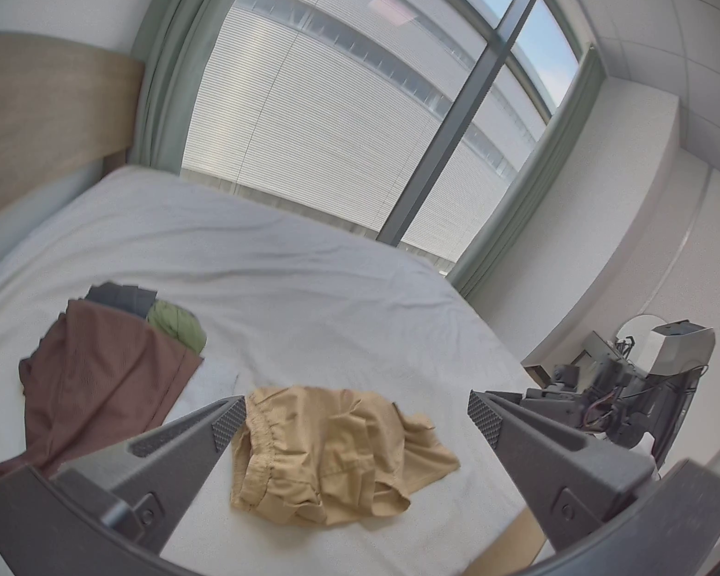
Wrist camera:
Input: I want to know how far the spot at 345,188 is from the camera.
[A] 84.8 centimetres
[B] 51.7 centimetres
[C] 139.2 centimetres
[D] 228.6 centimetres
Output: C
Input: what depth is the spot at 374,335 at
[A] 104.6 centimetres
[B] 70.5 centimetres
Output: B
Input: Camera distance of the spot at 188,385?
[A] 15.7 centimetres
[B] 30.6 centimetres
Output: B
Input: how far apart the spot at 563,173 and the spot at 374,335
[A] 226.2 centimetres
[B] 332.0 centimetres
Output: A
